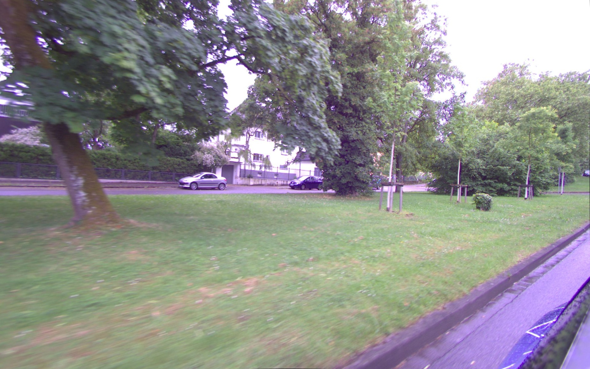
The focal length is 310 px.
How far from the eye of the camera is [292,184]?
32.2 m

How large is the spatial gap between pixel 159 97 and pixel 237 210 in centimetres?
578

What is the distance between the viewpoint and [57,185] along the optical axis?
1910 centimetres

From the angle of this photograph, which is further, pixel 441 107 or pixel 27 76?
pixel 441 107

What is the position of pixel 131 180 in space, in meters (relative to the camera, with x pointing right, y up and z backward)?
(-12.99, 0.01, -24.82)

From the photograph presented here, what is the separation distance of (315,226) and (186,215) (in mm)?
3796

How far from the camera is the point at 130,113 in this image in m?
7.15

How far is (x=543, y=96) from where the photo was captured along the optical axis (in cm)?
3898

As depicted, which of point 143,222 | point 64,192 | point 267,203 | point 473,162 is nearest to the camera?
point 143,222

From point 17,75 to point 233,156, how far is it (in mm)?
31983

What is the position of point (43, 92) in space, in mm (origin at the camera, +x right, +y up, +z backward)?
(-4343, 1500, -5358)

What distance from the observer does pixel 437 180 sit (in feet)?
101

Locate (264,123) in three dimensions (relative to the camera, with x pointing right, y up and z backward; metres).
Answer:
(-1.60, 3.32, -18.38)

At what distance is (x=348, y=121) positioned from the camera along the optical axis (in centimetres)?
1804

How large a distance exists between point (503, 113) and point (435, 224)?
41.1 metres

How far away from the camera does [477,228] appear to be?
27.2 feet

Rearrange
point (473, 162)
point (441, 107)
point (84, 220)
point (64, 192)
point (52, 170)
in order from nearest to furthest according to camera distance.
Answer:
point (84, 220), point (64, 192), point (52, 170), point (473, 162), point (441, 107)

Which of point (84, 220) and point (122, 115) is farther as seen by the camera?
point (122, 115)

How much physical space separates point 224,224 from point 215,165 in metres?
23.1

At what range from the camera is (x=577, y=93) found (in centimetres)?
3537

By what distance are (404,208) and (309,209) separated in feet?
13.4

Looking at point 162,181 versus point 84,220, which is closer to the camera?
point 84,220

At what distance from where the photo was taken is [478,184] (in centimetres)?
2716
